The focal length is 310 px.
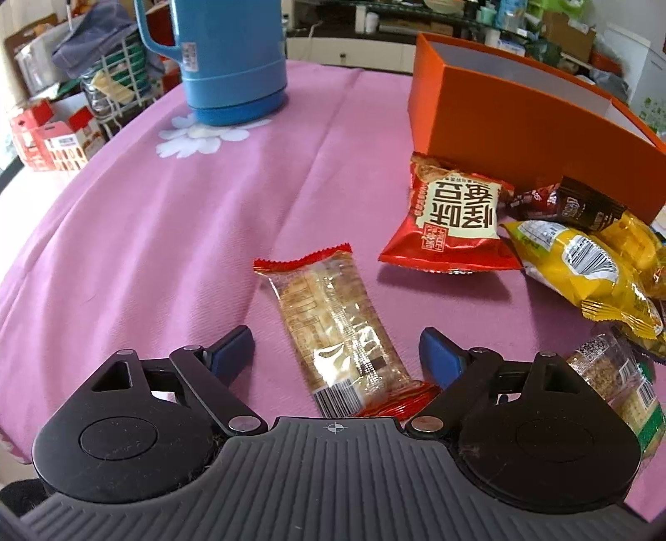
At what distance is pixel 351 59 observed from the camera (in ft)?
4.117

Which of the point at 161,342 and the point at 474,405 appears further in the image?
the point at 161,342

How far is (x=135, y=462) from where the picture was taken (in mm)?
41

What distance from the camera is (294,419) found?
63 mm

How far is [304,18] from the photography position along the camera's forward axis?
49.13 inches

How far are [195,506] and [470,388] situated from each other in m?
0.072

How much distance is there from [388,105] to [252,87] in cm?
16.4

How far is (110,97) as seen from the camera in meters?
0.838

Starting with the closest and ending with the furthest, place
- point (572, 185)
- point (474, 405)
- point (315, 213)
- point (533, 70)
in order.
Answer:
point (474, 405) → point (572, 185) → point (315, 213) → point (533, 70)

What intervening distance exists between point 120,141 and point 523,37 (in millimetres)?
1668

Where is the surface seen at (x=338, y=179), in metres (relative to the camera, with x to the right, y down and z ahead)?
(-0.001, -0.067, 0.242)

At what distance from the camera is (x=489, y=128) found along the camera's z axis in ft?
0.605

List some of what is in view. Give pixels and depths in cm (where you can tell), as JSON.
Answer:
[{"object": "handle", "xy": [168, 51], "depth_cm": 23.8}, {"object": "orange box", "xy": [520, 125], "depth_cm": 17.6}, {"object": "clear cracker packet", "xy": [333, 329]}]

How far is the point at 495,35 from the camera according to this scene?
1.055 meters

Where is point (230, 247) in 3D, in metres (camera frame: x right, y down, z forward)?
(-0.071, -0.010, 0.193)

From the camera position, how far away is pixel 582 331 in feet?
0.516

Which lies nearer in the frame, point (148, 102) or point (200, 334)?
point (200, 334)

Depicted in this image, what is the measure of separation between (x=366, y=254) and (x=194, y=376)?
0.136 metres
